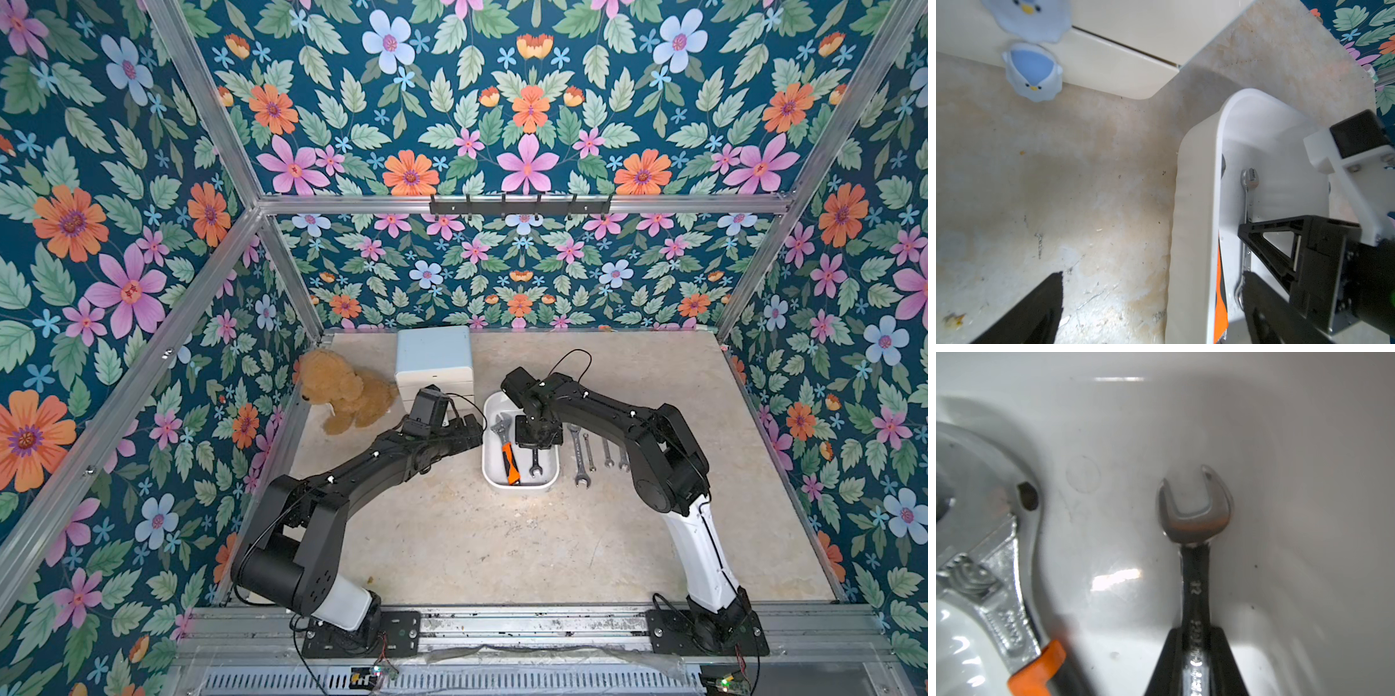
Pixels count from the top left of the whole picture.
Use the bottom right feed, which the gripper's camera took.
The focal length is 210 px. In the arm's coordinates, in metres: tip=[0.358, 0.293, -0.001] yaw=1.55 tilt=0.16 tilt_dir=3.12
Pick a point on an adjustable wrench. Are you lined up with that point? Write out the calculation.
Adjustable wrench: pixel (987, 571)
Going straight down, the gripper lands at: (1186, 642)
Offset right in the image ≈ -0.066 m
Offset up in the image ≈ 0.041 m
Image right, in the arm's axes = (cos(yaw), sin(yaw)) = (cos(1.55), sin(1.55)) = (0.021, 1.000)
Image up, in the arm's axes = (-sin(yaw), cos(yaw)) = (-1.000, 0.021)
Move = offset right * image right + offset up * image up = -0.066 * (0.021, 1.000) + 0.041 * (-1.000, 0.021) = (-0.042, -0.065) m
New position = tip + move = (0.358, 0.293) + (-0.042, -0.065) = (0.316, 0.228) m
Distance to move = sqrt((-0.042)^2 + (-0.065)^2) = 0.077 m
Lined up (within 0.02 m)? 0.077 >= 0.02, so no
